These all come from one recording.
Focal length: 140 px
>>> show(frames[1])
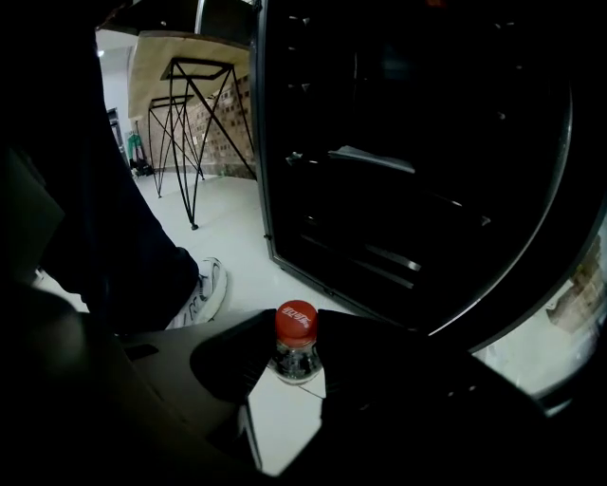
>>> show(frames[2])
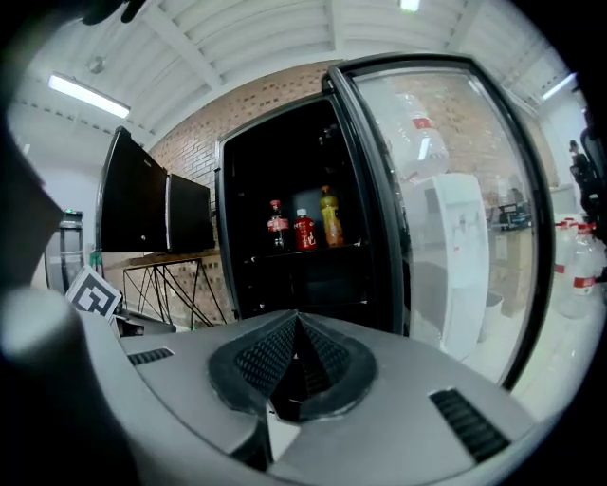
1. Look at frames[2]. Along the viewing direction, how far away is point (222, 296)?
~108.6 centimetres
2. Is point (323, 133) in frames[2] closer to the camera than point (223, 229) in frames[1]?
yes
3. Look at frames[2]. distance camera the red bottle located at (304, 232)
~46.6 centimetres
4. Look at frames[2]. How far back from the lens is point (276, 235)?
~41.5 centimetres
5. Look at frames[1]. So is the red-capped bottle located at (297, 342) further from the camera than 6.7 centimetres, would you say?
yes
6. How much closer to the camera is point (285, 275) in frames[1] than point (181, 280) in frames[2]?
84.9 centimetres
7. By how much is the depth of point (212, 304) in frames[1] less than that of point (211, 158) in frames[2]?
79.1 centimetres
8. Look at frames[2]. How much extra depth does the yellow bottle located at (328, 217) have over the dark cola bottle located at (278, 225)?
~8.0 centimetres
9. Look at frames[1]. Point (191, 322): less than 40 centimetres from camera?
yes
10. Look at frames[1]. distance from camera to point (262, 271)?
~37.8 centimetres
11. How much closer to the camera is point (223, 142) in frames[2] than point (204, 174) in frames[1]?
114.2 centimetres
